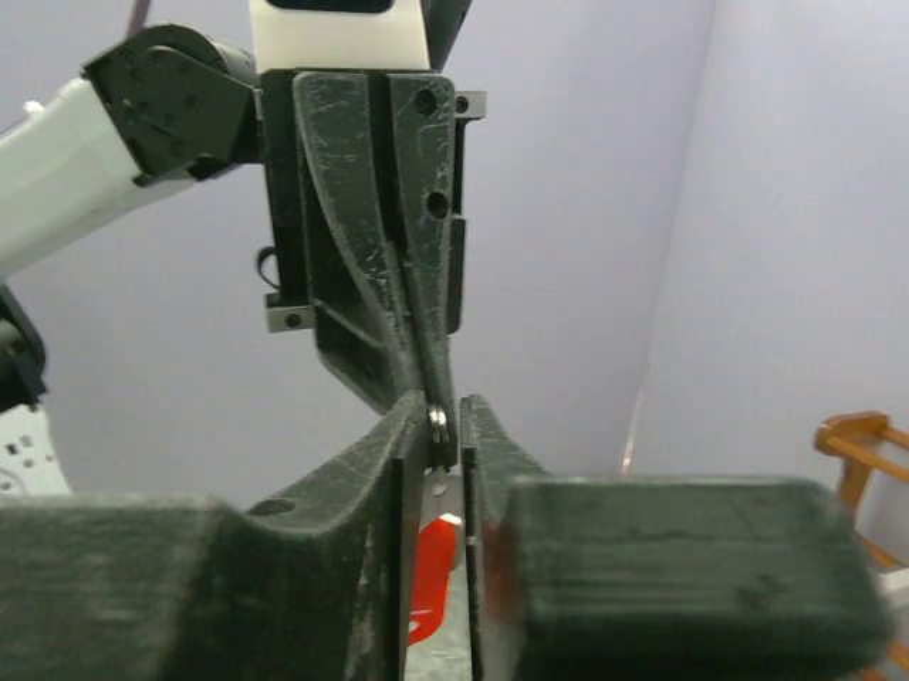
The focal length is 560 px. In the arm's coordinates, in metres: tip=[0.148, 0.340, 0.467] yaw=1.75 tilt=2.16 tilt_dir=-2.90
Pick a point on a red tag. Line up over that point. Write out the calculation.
Red tag: at (436, 545)
Where the gripper would land: (450, 430)
Offset right in the image ≈ 0.000 m
Offset up in the image ≈ -0.017 m
Image right, in the arm's axes = (cos(yaw), sin(yaw)) = (cos(1.75), sin(1.75)) = (-0.178, 0.984)
Image up, in the arm's axes = (-sin(yaw), cos(yaw)) = (-0.984, -0.178)
Move = offset right × image right + offset up × image up = 0.000 × (-0.178, 0.984) + (-0.017) × (-0.984, -0.178) = (0.017, 0.003) m
Goal = tip + move = (0.148, 0.340) + (0.017, 0.003) = (0.165, 0.343) m
Length of the move = √(0.017² + 0.003²) = 0.017 m
Lined up already (within 0.02 m)? 0.017 < 0.02, so yes
